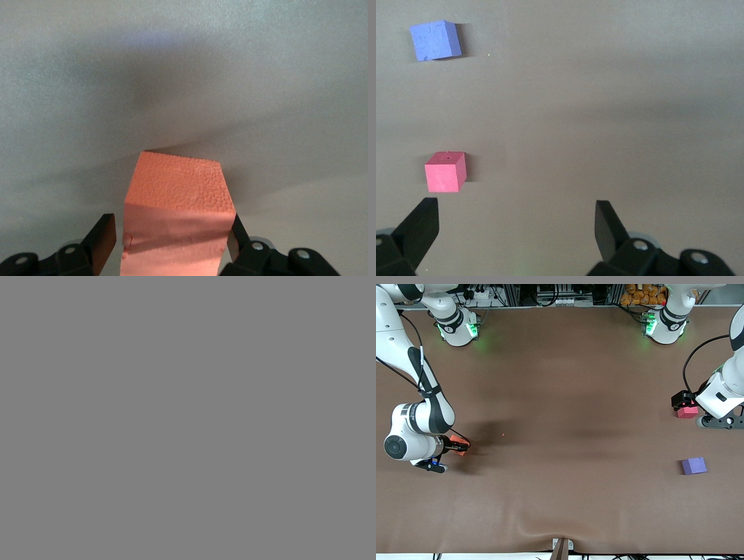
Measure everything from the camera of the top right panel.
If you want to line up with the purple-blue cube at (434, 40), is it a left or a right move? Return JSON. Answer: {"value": "left"}
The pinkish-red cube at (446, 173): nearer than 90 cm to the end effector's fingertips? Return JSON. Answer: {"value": true}
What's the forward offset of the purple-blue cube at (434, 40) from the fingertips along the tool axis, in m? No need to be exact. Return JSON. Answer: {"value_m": 0.30}
